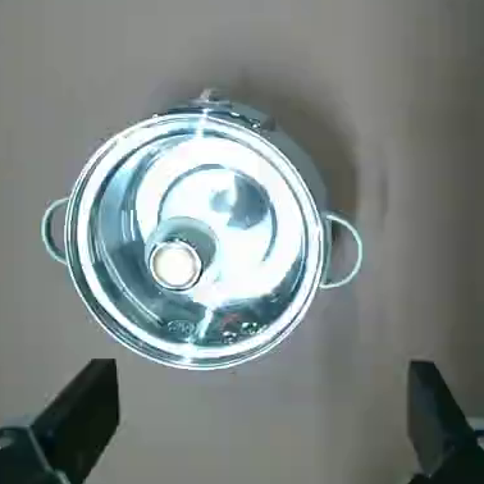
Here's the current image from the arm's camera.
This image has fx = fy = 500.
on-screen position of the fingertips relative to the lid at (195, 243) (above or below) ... below
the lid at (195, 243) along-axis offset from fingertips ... 26 cm
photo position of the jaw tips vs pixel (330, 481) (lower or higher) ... higher
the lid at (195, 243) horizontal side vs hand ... left
